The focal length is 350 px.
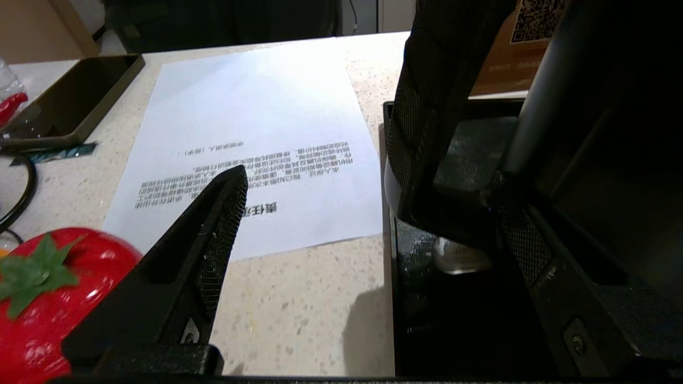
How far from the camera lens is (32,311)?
134mm

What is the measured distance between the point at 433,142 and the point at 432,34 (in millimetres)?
32

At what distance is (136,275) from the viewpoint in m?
0.074

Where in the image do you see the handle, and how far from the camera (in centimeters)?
(426, 117), 10.8 centimeters

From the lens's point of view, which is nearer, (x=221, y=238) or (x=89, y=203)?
(x=221, y=238)

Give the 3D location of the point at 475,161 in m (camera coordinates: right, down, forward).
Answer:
(0.099, -0.027, 0.260)

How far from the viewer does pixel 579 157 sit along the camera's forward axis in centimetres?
11.6

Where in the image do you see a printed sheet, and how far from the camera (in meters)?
(256, 128), 0.311 meters

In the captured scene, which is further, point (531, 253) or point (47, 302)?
point (47, 302)

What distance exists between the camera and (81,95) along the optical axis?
353 mm

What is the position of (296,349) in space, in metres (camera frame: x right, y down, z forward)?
(-0.023, 0.078, 0.177)

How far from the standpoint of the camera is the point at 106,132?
32.1 centimetres

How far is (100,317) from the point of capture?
65 millimetres

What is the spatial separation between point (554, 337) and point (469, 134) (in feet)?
0.725

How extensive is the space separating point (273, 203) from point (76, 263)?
0.121 metres

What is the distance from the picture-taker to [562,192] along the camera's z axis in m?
0.126

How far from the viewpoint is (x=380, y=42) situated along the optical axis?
1.385ft

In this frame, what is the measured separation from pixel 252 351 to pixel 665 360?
163 mm

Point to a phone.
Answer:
(70, 101)

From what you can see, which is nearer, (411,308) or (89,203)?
(411,308)
